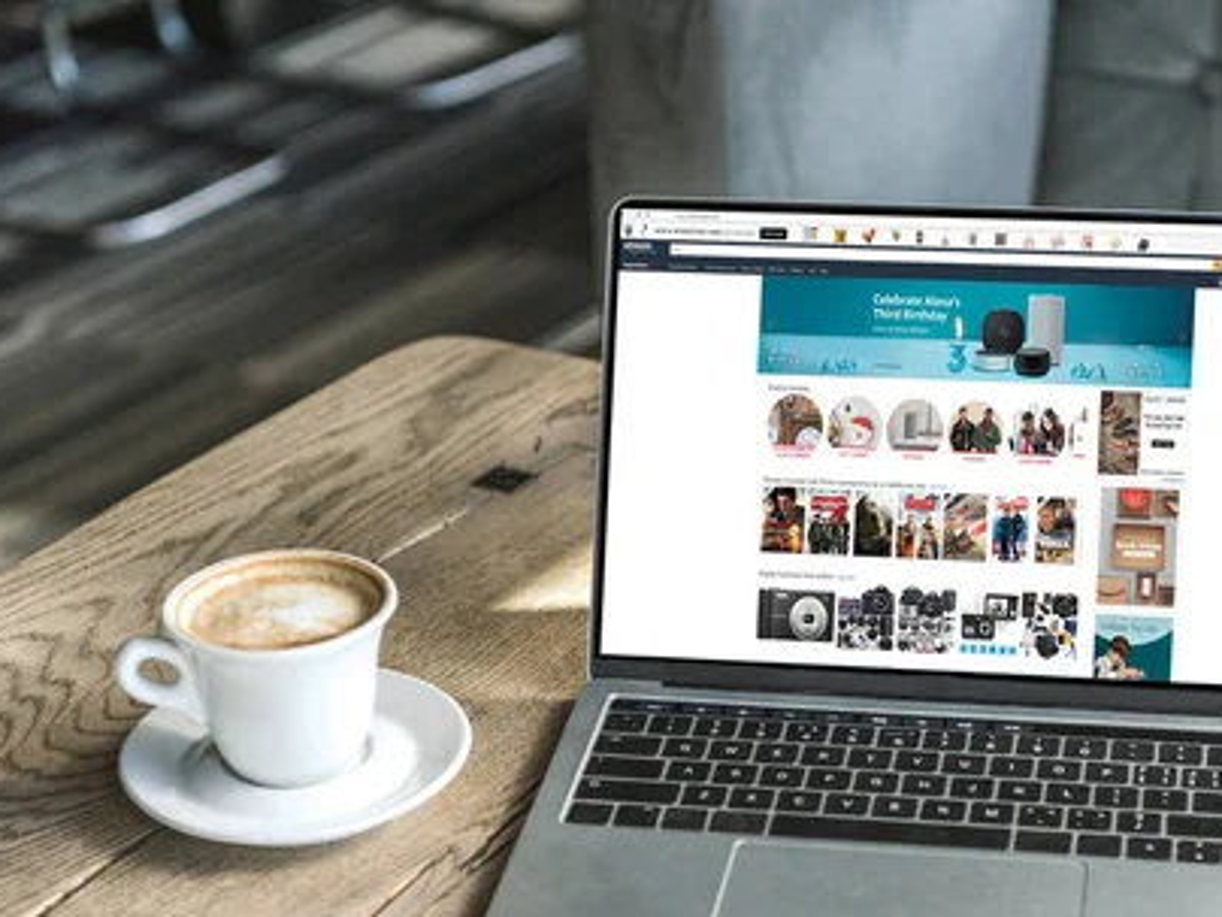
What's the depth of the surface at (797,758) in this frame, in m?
1.45
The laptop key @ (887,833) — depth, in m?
1.40
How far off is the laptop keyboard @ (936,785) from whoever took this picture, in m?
1.42
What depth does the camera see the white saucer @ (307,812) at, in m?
1.41
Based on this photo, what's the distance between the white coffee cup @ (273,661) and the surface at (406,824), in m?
0.10
